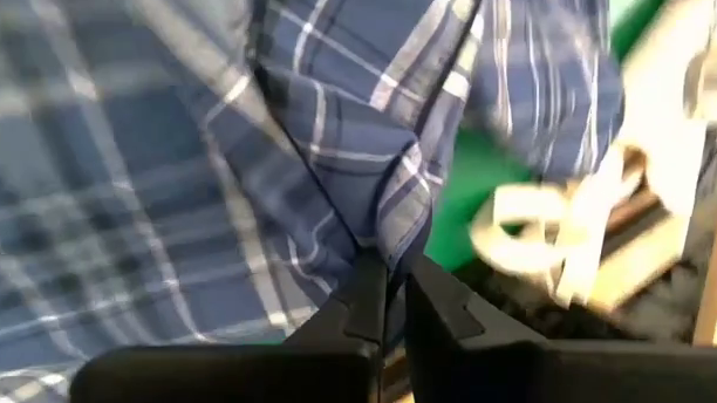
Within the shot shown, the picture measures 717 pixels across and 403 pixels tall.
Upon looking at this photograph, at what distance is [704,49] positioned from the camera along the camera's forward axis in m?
0.353

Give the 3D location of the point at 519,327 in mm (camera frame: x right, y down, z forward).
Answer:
(26, 20, 61)

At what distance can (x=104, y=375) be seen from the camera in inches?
1.32

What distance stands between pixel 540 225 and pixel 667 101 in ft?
0.592

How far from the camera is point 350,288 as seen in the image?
0.075 metres

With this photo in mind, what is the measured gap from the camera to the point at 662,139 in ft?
1.161

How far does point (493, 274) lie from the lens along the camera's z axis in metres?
0.272

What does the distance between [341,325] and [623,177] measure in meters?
0.366

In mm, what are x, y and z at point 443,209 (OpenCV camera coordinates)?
(60, 5, 269)

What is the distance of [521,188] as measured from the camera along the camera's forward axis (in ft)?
0.993

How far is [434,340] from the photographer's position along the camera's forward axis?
0.074m

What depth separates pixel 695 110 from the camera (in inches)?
14.08

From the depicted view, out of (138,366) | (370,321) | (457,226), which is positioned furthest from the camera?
(457,226)

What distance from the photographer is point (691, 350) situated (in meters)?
0.034

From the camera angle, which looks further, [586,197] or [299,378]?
[586,197]

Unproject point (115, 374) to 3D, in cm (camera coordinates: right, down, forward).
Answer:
(-2.2, 1.6, 3.3)

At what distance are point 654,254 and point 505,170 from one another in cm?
32.2

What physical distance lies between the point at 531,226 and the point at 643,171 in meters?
0.135

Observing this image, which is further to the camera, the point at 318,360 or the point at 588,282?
the point at 588,282

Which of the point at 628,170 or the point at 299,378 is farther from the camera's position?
the point at 628,170

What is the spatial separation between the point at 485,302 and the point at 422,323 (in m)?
0.016

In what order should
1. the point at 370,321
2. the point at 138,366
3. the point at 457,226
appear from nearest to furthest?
1. the point at 138,366
2. the point at 370,321
3. the point at 457,226

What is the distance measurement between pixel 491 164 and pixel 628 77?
0.156 meters
